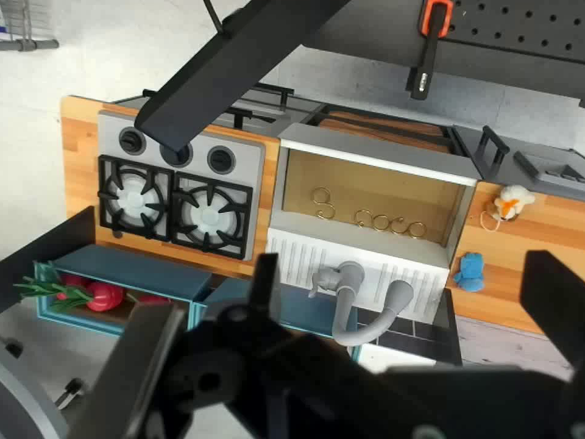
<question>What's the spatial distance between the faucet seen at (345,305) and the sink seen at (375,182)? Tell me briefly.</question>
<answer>244mm</answer>
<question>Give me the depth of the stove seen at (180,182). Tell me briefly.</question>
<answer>Maybe 800mm.</answer>
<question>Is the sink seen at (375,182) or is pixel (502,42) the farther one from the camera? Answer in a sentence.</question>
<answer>The sink seen at (375,182) sits farther back.</answer>
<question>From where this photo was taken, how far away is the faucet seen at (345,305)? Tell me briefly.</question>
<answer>About 736mm.</answer>
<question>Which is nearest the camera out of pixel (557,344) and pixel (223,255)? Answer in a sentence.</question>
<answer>That's pixel (557,344).</answer>
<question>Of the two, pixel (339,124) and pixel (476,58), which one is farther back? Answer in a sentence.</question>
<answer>Pixel (339,124) is further.</answer>
